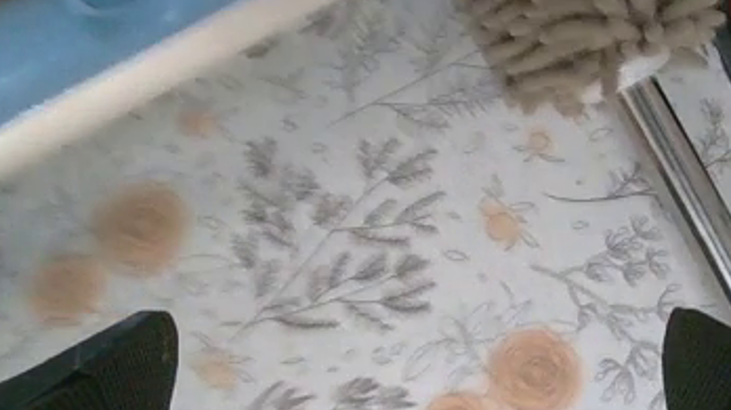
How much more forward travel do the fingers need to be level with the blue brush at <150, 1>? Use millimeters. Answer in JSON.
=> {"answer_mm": 169}
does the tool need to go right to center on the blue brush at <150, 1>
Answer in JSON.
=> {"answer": false}
